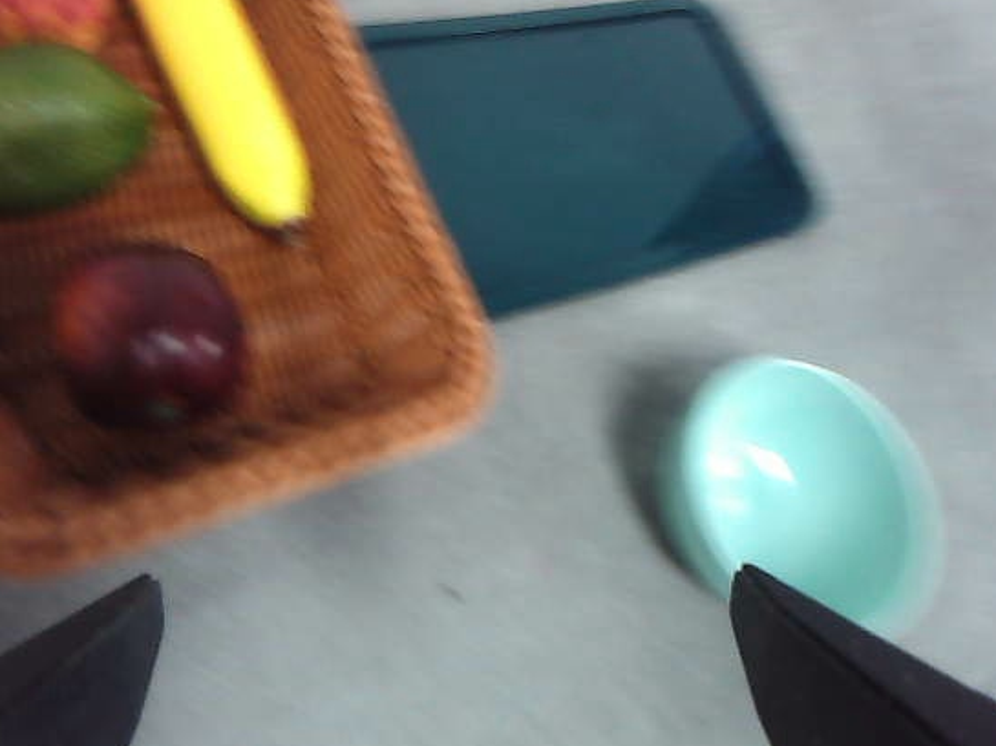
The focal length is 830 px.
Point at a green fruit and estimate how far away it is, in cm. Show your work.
Position in the image: (26, 123)
Endpoints: (31, 44), (31, 209)
Size in the image = 209 - 44 = 165 px
Real size ≈ 5.7 cm
Distance from the camera = focal length · real size / size in the image = 830 · 5.7 / 165 = 28.7 cm
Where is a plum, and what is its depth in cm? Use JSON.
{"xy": [148, 337], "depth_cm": 27.3}
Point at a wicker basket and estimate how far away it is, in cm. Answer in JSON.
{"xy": [402, 403], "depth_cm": 31.0}
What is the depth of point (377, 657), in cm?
32.9
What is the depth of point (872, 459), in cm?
39.6
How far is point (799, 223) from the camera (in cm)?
48.2
